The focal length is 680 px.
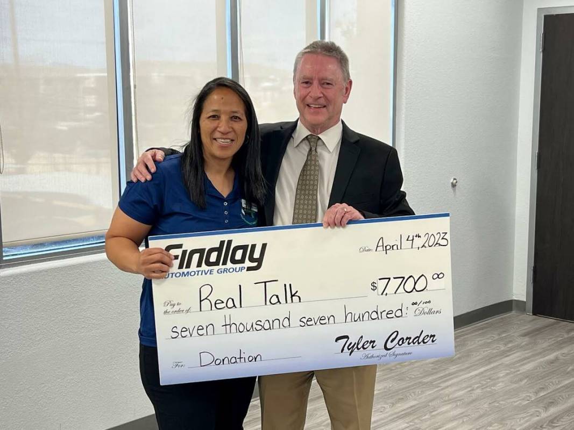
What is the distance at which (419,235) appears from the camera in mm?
1938

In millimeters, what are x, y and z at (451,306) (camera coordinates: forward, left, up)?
(1962, -476, -266)

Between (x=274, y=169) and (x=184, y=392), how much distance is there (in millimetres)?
689

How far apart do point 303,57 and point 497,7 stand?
128 inches

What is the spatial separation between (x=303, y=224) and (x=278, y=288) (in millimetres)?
193

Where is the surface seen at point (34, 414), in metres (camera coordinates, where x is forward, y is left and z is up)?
(2.71, 1.01, -0.80)

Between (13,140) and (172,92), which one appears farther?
(172,92)

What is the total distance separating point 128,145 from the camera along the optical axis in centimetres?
302

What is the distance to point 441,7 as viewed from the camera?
432cm

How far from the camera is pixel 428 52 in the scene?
4.28 metres

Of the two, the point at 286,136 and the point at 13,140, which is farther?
the point at 13,140

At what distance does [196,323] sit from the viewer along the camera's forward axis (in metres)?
1.86

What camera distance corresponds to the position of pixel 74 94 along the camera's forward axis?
2.80 metres

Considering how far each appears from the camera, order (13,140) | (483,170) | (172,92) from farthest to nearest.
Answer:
(483,170) → (172,92) → (13,140)

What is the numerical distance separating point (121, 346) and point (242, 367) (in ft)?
4.18

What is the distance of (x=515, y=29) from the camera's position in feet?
16.2

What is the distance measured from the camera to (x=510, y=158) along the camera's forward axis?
508cm

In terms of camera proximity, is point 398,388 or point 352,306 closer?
point 352,306

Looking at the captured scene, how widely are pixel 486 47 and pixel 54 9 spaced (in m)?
3.10

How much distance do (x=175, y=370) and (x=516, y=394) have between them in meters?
2.41

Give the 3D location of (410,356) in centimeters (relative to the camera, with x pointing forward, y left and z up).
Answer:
(197, -36, -41)

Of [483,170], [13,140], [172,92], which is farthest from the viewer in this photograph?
[483,170]

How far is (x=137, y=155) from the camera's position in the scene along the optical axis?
3066 millimetres
